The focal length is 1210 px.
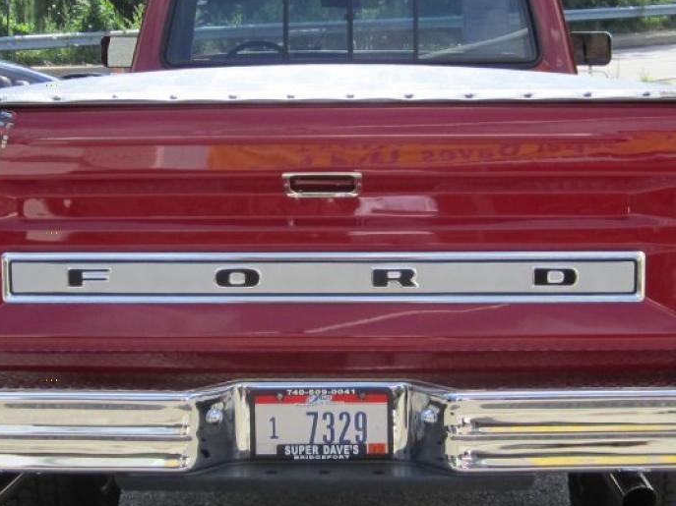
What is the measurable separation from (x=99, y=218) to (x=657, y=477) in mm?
1839

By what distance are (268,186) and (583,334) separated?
2.89ft

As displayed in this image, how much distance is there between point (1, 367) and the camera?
10.5ft

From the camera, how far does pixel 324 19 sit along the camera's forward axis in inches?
198

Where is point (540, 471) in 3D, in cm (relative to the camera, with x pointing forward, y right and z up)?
(297, 50, -54)

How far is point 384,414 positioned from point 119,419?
654 millimetres

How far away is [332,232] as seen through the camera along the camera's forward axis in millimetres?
3069

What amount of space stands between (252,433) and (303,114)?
2.68ft

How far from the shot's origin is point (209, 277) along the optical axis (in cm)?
310

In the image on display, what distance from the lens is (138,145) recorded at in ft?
10.1

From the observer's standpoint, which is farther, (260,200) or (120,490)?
(120,490)

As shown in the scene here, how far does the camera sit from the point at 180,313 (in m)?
3.09

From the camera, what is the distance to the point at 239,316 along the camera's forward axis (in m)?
3.08

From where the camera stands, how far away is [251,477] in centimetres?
304

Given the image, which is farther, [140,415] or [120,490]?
[120,490]

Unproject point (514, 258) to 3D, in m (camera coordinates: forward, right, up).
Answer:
(3.07, 0.45, -0.01)

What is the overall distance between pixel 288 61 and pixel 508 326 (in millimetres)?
2258

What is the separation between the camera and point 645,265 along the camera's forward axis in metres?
3.06

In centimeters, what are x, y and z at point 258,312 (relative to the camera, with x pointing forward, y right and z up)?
(309, -20, -15)

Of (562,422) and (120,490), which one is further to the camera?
(120,490)

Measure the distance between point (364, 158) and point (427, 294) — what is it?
0.38 meters
